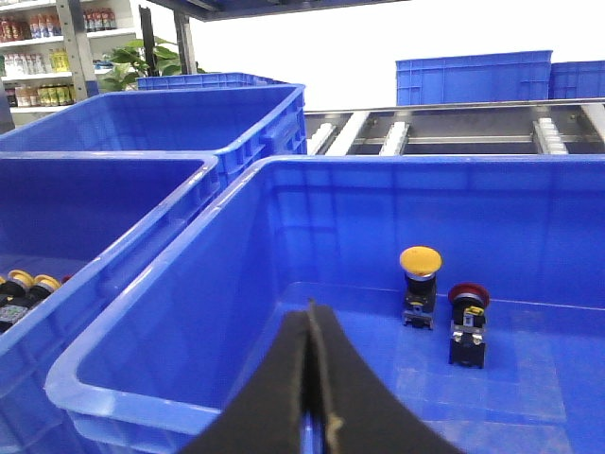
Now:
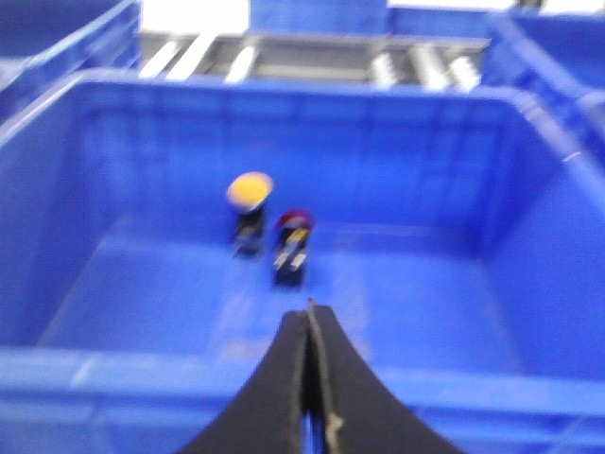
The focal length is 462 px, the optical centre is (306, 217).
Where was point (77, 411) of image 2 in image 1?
out of view
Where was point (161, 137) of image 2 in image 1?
[332, 210]
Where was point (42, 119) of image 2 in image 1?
[239, 198]
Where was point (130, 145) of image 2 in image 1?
[305, 218]
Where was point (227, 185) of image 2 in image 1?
[396, 256]
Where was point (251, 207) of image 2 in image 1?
[423, 278]
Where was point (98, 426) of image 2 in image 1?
out of view
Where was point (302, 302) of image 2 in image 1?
[482, 384]
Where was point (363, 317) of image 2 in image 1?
[558, 408]
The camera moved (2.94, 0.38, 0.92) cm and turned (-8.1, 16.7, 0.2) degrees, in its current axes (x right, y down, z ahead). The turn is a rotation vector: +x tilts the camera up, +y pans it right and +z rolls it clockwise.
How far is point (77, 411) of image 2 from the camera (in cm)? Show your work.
In image 1: out of view, so can't triangulate
Estimated depth ≈ 19.5 cm
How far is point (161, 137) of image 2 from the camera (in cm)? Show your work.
In image 1: (332, 210)
Lens distortion: small
With the camera's turn undone = (332, 210) rotated by (8.1, -16.7, -0.2) degrees = (194, 143)
Disparity in x = 194 - 161 = 33 px
Pixels from centre = 194 - 306 = -112 px
Depth = (focal length * move right - pixels from centre * move ahead) / disparity = (462 * 2.94 - (-112) * 0.92) / 33 = (1358.28 - (-103.04)) / 33 = 1461.32 / 33 = 44.3 cm
